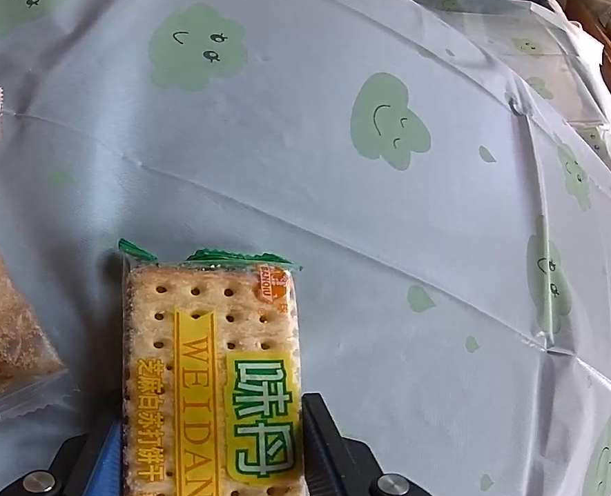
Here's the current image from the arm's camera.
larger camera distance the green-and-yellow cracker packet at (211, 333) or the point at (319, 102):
The point at (319, 102)
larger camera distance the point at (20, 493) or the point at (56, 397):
The point at (56, 397)
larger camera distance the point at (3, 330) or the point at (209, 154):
The point at (209, 154)
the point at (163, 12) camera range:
17.6 centimetres
